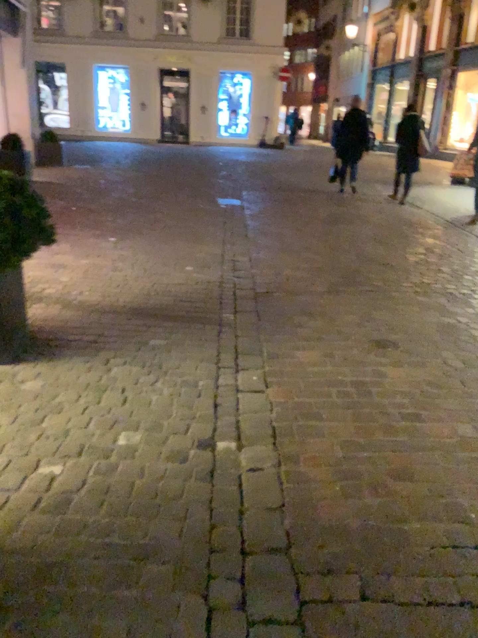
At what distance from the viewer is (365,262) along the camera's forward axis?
495 cm

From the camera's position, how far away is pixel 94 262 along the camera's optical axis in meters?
4.58

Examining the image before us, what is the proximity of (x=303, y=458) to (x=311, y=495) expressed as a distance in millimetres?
224

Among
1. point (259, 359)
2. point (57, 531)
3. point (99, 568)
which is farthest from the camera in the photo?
point (259, 359)

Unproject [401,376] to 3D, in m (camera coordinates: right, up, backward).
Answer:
(0.86, -0.34, -2.82)

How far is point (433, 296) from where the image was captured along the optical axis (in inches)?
160

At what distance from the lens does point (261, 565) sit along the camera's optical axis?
164 cm

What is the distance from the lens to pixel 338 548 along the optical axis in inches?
66.7

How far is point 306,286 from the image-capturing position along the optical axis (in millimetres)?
4230

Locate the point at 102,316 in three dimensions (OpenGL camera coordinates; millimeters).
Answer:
(-884, -29, -3461)

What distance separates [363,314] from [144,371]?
1639mm

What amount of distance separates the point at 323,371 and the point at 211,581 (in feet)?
4.84

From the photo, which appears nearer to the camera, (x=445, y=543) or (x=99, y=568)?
(x=99, y=568)

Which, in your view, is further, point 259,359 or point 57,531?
point 259,359

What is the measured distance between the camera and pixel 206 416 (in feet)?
7.95

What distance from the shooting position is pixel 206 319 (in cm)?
355

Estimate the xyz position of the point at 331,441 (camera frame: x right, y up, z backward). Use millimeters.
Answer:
(395, -547, -2256)

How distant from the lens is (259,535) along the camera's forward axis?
1.75 meters

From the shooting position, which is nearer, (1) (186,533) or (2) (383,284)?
(1) (186,533)

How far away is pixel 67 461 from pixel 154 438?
0.36 meters

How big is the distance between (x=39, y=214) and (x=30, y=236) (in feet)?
0.50

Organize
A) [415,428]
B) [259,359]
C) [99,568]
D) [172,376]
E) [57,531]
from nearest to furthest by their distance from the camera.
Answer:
[99,568] < [57,531] < [415,428] < [172,376] < [259,359]

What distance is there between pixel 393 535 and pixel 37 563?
1.12 metres
